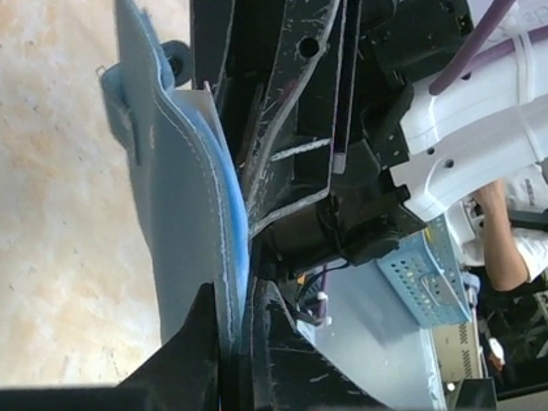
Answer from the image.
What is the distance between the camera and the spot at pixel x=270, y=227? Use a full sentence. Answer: Seen from the camera, the spot at pixel x=270, y=227 lies at a depth of 54.2 centimeters.
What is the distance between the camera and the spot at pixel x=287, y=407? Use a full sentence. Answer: Seen from the camera, the spot at pixel x=287, y=407 lies at a depth of 7.3 centimeters.
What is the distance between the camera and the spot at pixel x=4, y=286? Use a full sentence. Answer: Seen from the camera, the spot at pixel x=4, y=286 lies at a depth of 27.1 centimeters.
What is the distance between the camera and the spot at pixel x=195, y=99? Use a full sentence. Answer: Seen from the camera, the spot at pixel x=195, y=99 lies at a depth of 14.2 centimeters.
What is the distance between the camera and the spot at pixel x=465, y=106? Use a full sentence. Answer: Seen from the camera, the spot at pixel x=465, y=106 lies at a depth of 36.7 centimeters.
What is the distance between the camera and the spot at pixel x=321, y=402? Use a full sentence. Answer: Seen from the camera, the spot at pixel x=321, y=402 lies at a depth of 7.7 centimeters.
